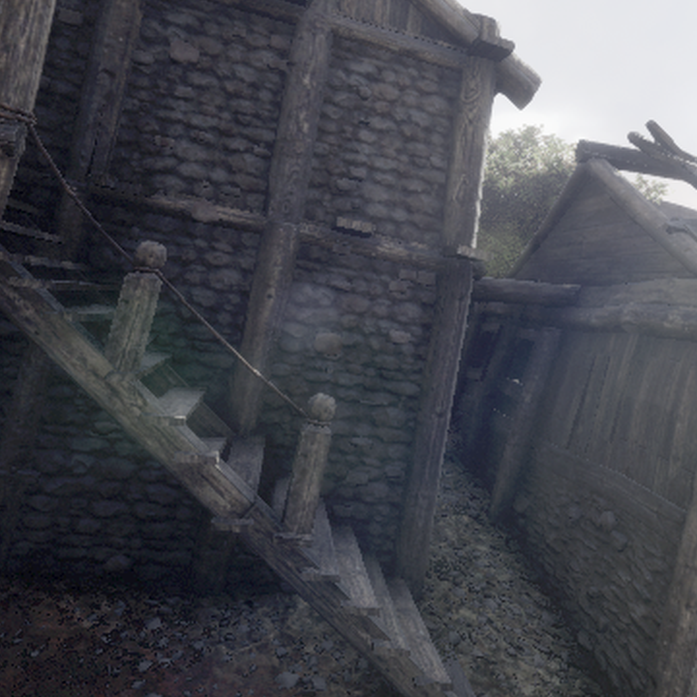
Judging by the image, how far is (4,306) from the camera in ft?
19.1

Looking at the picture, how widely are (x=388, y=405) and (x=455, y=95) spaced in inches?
177

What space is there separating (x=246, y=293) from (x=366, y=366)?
6.12ft

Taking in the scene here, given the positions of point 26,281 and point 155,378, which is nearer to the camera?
point 26,281

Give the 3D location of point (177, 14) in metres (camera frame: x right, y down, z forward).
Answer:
(-2.18, -4.34, 7.87)

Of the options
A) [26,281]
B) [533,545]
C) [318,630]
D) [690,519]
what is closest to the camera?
[26,281]

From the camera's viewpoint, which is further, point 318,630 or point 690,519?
point 318,630

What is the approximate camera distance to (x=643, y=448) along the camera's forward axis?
8150 millimetres

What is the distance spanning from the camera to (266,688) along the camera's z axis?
7.13 m

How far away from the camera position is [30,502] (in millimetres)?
8069

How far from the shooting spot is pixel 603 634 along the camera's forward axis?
813 centimetres

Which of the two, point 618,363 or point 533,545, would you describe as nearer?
point 618,363

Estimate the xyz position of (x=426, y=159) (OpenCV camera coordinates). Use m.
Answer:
(1.13, -2.68, 8.41)

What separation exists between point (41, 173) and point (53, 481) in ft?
12.2

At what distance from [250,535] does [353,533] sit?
94.9 inches

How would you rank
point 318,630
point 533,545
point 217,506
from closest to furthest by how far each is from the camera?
point 217,506, point 318,630, point 533,545

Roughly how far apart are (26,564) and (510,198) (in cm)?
1525

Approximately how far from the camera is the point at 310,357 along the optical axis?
8.36 meters

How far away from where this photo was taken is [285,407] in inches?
331

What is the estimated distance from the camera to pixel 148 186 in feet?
25.4

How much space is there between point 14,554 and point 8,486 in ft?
2.66

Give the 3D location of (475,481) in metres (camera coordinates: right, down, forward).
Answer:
(2.70, 2.69, 13.04)

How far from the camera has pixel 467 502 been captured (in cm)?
1205
